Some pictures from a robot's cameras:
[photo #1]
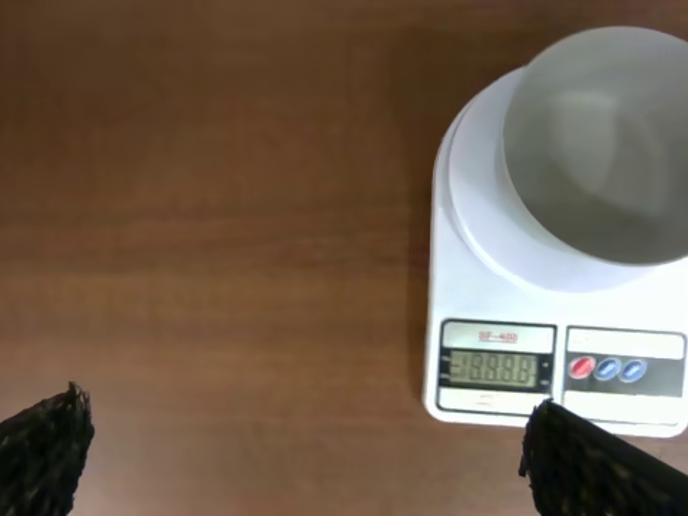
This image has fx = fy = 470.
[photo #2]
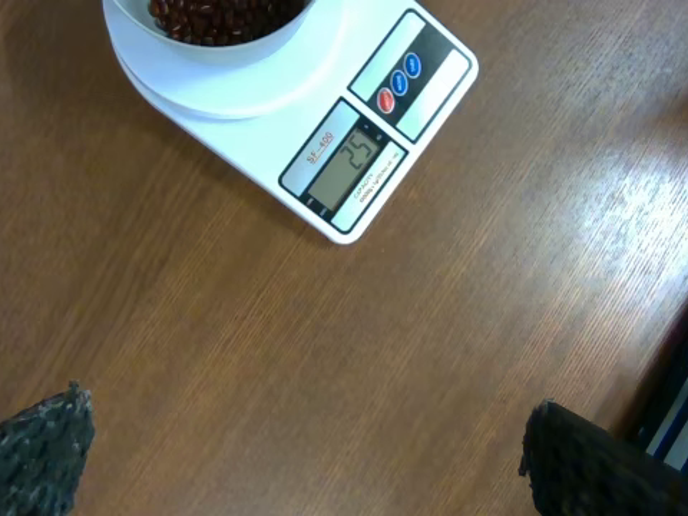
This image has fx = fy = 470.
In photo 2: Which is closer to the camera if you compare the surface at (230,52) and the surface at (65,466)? The nearer one is the surface at (65,466).
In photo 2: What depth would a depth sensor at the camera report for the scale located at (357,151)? Around 29.3 centimetres.
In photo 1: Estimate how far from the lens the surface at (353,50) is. Depth: 32.7 centimetres.
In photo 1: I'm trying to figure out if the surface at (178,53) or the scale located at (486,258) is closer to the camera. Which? Should be the scale located at (486,258).
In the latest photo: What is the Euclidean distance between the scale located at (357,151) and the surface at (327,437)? About 18.5 centimetres, straight-line.
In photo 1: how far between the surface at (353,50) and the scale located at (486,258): Just about 17.3 centimetres.
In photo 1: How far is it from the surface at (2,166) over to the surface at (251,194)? About 18.2 centimetres apart.
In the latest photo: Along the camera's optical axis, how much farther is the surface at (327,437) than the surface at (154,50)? It's 4.3 centimetres deeper.
